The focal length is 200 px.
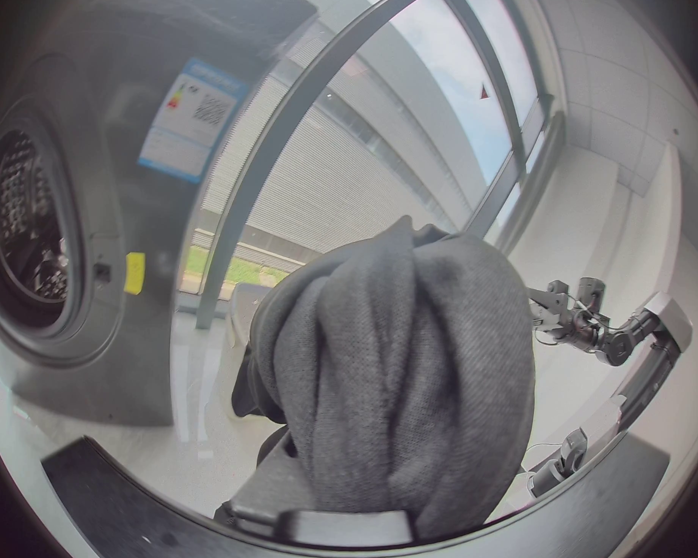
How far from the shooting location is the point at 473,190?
4.118ft

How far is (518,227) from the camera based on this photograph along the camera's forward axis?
132.8cm

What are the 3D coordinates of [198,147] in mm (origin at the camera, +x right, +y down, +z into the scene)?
(-137, -121, 132)

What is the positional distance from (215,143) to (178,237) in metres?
0.101

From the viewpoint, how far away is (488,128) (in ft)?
3.172

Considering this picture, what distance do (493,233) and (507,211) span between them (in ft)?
0.774

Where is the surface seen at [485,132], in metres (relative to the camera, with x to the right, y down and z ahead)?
(0.917, -0.996, 0.975)

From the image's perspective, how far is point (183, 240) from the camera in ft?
0.553

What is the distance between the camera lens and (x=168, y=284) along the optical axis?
0.582 ft

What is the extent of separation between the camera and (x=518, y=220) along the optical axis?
1300mm

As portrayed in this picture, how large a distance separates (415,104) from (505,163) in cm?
107.0

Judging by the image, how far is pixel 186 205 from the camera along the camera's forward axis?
153 mm

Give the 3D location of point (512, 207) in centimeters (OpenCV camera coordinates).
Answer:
(139.4, -61.9, 133.0)

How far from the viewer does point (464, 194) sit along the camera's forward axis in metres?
1.226

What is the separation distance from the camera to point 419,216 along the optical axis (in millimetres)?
1148
